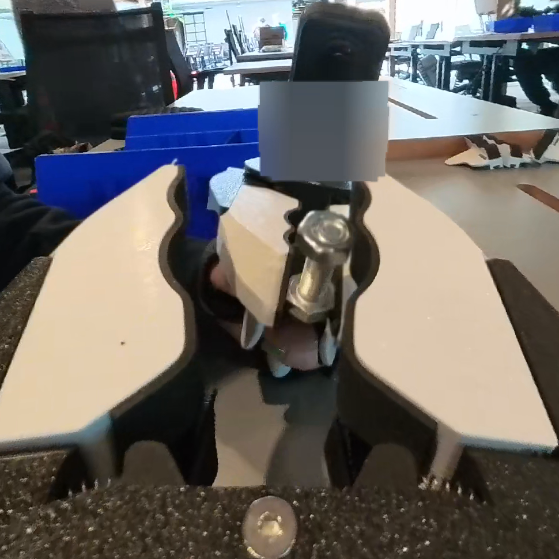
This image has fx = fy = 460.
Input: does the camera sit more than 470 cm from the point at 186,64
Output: No.
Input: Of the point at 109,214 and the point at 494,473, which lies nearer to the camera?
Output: The point at 494,473.
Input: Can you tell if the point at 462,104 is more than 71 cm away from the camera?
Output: Yes.
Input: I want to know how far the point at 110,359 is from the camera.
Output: 7.3 cm.
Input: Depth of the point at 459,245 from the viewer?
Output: 9.5 cm.
